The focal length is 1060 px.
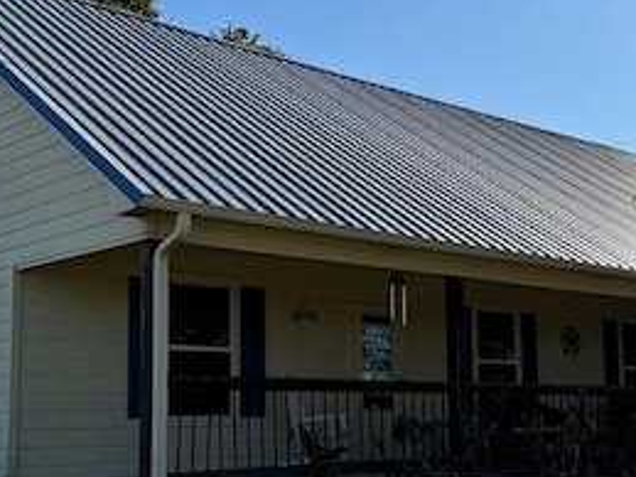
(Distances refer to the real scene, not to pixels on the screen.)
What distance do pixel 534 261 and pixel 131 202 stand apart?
14.8 feet

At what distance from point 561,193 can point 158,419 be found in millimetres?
8385

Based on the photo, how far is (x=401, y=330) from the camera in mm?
13168

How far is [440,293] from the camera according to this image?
1361 centimetres

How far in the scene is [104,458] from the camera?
34.9 feet

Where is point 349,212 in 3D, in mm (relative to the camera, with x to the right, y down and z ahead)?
(290, -224, 9456)

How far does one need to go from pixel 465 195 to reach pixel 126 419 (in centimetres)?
456

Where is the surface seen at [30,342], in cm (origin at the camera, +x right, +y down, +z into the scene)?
(-275, 101, 1024)

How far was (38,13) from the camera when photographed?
508 inches

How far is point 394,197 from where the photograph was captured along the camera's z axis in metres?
10.7

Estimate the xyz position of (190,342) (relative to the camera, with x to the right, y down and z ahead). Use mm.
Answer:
(-1337, 1105, 11153)

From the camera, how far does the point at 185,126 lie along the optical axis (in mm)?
10333

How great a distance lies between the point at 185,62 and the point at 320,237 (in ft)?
16.1

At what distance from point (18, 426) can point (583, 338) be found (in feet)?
29.6

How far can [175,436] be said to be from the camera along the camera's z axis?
10869 millimetres

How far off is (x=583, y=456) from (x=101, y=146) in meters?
5.72

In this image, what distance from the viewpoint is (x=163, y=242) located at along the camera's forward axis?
8.22 meters

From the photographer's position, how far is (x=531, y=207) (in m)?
13.0

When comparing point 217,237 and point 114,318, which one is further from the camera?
point 114,318
